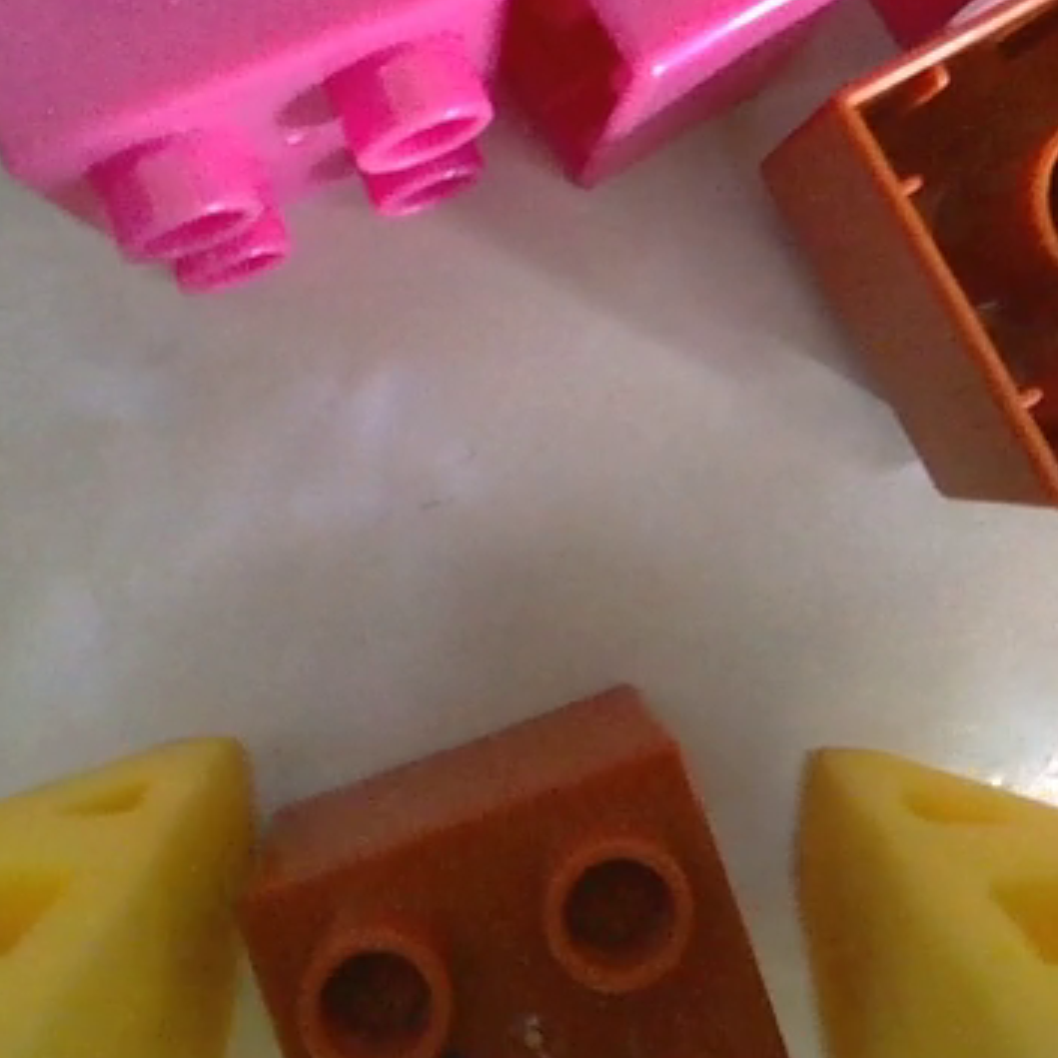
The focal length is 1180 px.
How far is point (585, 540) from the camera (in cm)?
9.8
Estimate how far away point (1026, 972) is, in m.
0.060
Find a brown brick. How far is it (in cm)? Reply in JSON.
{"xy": [508, 906], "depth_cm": 7.6}
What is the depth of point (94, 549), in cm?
9.6
